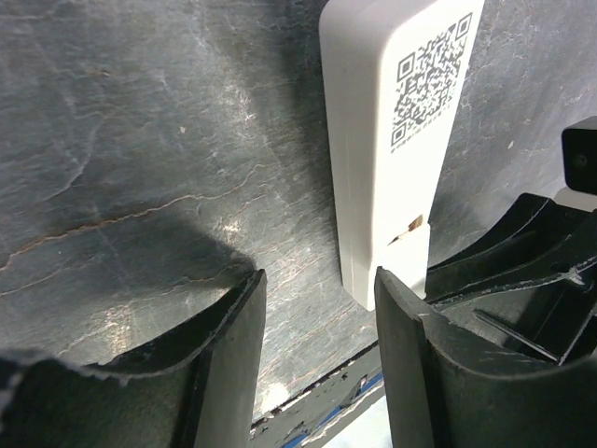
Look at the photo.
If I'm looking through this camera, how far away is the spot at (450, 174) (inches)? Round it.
8 in or so.

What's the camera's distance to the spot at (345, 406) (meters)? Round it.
I'd say 0.32 m.

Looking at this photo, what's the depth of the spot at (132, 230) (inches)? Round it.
The depth is 4 in.

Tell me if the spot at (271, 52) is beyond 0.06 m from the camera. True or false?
true

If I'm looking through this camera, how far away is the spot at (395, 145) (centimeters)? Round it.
Looks like 11 cm.

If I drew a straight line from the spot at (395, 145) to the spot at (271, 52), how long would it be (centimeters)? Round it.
approx 4 cm

